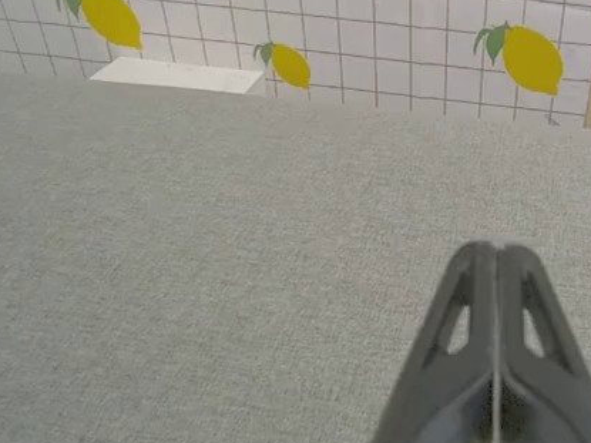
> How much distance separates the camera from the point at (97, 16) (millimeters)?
About 1060 mm.
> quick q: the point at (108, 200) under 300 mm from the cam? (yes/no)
No.
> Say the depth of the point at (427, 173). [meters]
About 0.377 m.
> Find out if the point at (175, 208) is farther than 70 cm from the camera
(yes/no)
No.
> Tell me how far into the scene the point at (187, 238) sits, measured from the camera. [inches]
About 13.4 in.
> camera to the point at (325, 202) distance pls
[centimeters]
About 35.7 cm.
